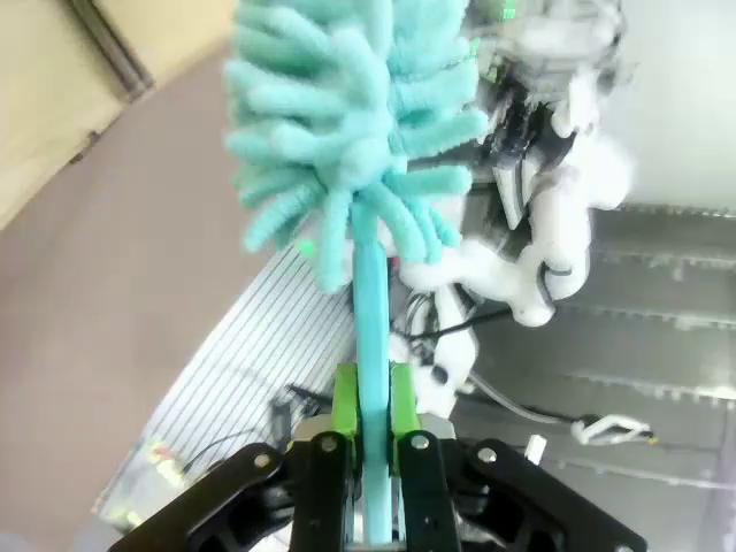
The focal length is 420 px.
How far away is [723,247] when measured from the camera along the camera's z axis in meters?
2.53

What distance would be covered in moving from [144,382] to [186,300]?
16.9 cm

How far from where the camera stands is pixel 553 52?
1407 millimetres

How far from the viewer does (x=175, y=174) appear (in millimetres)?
664

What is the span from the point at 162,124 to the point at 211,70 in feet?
0.49

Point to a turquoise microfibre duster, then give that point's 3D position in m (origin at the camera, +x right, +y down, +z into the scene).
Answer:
[346, 138], at (-0.006, -0.040, 0.112)

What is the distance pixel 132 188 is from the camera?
0.61 metres

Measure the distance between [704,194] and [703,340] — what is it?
1366mm

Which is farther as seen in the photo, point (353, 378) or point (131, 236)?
point (131, 236)

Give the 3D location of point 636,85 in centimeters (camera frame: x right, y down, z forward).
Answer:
(199.1, -146.5, 240.3)

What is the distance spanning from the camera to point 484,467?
3.88 inches

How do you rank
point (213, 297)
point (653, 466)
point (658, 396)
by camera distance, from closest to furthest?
point (213, 297), point (653, 466), point (658, 396)

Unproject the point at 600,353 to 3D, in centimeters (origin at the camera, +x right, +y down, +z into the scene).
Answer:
(167.2, 51.0, 265.8)

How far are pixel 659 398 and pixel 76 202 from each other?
307.5 cm

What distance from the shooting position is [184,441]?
86.0cm

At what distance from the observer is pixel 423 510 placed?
3.35 inches

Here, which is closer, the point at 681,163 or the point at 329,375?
the point at 329,375

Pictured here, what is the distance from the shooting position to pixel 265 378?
1.04m
